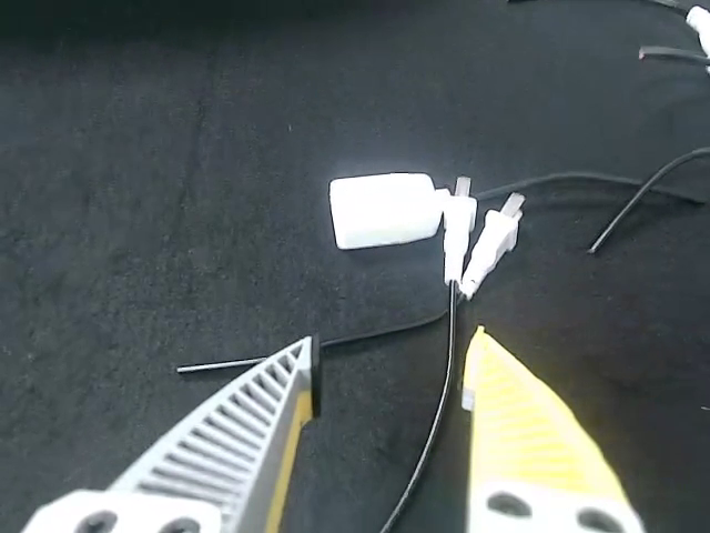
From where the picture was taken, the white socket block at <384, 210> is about 228 mm away.
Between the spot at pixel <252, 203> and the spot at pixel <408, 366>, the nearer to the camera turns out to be the spot at pixel <408, 366>.
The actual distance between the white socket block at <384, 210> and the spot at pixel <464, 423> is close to 96 mm.
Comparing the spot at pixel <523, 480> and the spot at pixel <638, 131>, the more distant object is the spot at pixel <638, 131>.
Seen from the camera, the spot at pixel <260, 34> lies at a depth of 330 mm.
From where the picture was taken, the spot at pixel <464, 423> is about 196 mm away.
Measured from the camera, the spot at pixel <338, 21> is 336 mm away.
